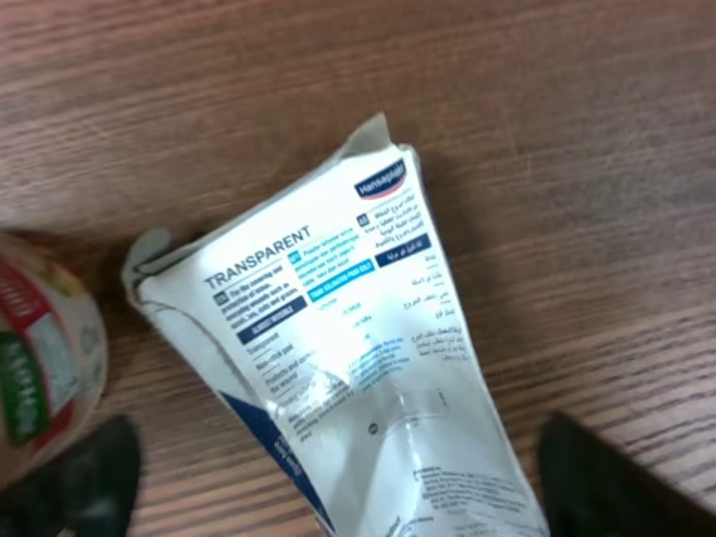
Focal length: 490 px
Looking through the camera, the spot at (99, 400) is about 130 mm away.
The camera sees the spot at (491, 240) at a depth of 145 mm.
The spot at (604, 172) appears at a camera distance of 145 mm.
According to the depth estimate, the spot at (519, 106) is 141 mm from the camera.
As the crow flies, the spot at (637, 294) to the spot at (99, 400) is 161 mm.
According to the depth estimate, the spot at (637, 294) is 150 mm from the camera.
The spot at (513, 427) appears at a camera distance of 151 mm.
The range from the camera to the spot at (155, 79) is 133 mm.
